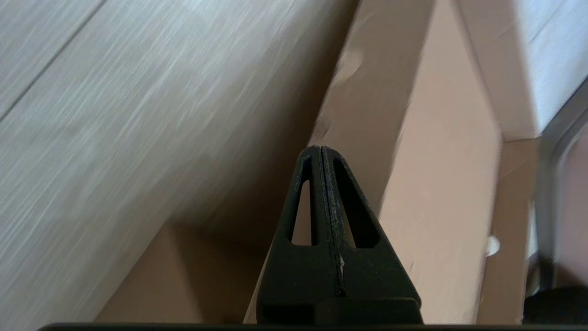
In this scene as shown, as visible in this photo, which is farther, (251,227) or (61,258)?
(251,227)

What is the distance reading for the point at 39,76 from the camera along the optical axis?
0.159m

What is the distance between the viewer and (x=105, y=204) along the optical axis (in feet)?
0.645

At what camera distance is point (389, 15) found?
0.581 ft

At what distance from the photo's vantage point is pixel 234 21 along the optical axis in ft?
0.684

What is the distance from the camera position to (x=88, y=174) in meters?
0.186

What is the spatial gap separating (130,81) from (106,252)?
11.7 centimetres

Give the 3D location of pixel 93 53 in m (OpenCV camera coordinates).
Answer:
(-0.115, -0.066, 0.169)

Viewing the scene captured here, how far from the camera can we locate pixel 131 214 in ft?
0.676

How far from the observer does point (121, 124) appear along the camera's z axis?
7.37 inches

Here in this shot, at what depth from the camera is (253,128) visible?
23.9 cm

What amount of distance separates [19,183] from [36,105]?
0.047 meters

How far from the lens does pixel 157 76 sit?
0.192 m

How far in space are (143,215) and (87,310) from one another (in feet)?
0.252

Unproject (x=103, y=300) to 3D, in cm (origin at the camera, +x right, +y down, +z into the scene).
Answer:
(-13.6, 9.4, 21.1)

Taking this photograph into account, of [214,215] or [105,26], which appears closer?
[105,26]

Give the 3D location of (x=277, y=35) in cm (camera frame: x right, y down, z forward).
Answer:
(-1.3, -10.3, 22.9)

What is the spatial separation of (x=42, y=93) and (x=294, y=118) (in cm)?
16.7

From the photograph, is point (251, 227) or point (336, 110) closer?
point (336, 110)

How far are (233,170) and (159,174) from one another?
5.5 cm

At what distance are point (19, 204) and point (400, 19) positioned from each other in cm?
24.6
